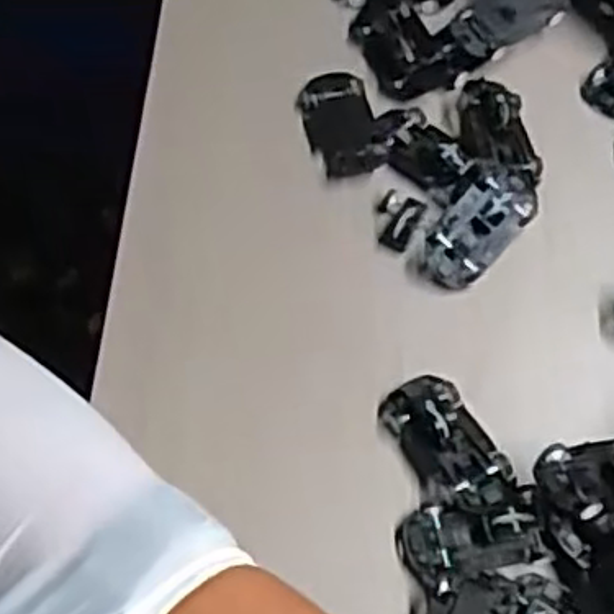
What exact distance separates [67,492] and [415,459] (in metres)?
0.149

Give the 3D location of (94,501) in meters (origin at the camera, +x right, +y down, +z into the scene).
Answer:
(-0.075, 0.069, 0.344)

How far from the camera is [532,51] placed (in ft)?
1.709

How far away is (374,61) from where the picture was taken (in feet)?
1.737

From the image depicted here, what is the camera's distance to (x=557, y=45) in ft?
1.714

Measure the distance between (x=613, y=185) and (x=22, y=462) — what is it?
0.311 m

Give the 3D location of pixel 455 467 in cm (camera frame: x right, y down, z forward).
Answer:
(6.1, 6.6, 41.0)

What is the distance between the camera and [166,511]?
343 mm

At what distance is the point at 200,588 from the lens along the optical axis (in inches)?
12.60

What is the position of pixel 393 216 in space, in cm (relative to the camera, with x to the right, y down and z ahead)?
(4.0, -4.1, 47.3)

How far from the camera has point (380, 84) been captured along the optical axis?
51.8 centimetres

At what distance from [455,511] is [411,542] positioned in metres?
0.022

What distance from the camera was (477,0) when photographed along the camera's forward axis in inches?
21.05

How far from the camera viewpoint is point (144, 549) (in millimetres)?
330

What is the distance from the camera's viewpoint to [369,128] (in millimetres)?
505
